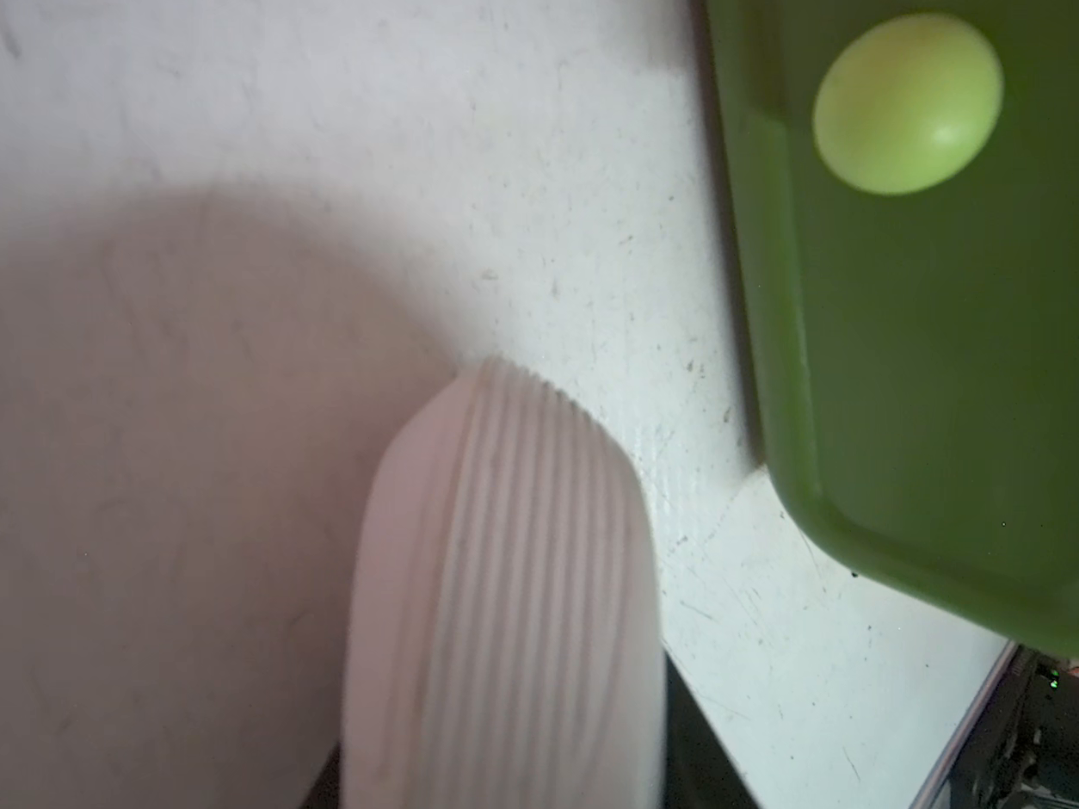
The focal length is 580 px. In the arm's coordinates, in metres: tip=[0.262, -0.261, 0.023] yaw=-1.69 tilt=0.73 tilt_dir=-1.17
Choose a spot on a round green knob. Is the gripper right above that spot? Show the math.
Round green knob: pixel (909, 93)
Going straight down, the gripper lands at: (481, 627)
Error right in the image ≈ 0.041 m
Error up in the image ≈ 0.084 m
Image right, in the arm's axes = (cos(yaw), sin(yaw)) = (cos(-1.69), sin(-1.69)) = (-0.119, -0.993)
Image up, in the arm's axes = (-sin(yaw), cos(yaw)) = (0.993, -0.119)
Move = error right × image right + error up × image up = 0.041 × (-0.119, -0.993) + 0.084 × (0.993, -0.119) = (0.079, -0.051) m
Goal = tip + move = (0.262, -0.261) + (0.079, -0.051) = (0.341, -0.312) m
Distance to move = √(0.079² + (-0.051)²) = 0.094 m
Lined up (within 0.02 m)? 0.094 ≥ 0.02, so no
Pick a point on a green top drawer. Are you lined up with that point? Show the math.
Green top drawer: pixel (1008, 330)
Going straight down, the gripper lands at: (481, 627)
Error right in the image ≈ 0.066 m
Error up in the image ≈ 0.050 m
Image right, in the arm's axes = (cos(yaw), sin(yaw)) = (cos(-1.69), sin(-1.69)) = (-0.119, -0.993)
Image up, in the arm's axes = (-sin(yaw), cos(yaw)) = (0.993, -0.119)
Move = error right × image right + error up × image up = 0.066 × (-0.119, -0.993) + 0.050 × (0.993, -0.119) = (0.042, -0.071) m
Goal = tip + move = (0.262, -0.261) + (0.042, -0.071) = (0.304, -0.332) m
Distance to move = √(0.042² + (-0.071)²) = 0.082 m
Lined up (within 0.02 m)? 0.082 ≥ 0.02, so no
